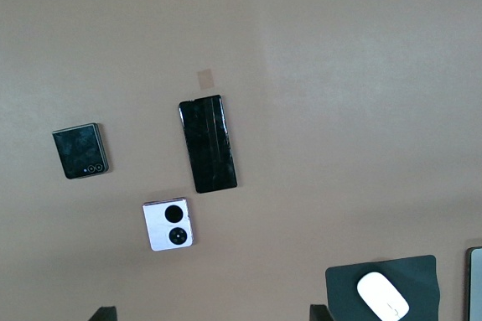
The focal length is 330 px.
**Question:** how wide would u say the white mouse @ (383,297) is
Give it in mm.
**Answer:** 58mm

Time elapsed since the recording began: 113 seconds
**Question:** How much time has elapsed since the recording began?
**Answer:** A total of 113 seconds has elapsed since the recording began.

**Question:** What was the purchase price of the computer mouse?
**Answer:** The photo cannot show that.

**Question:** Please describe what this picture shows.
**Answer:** The picture shows a plain beige-brown surface holding a long black phone-like device, two compact folded phone-like devices, one dark and one pale, and a white computer mouse on a dark mat, with part of another flat object at the right edge.

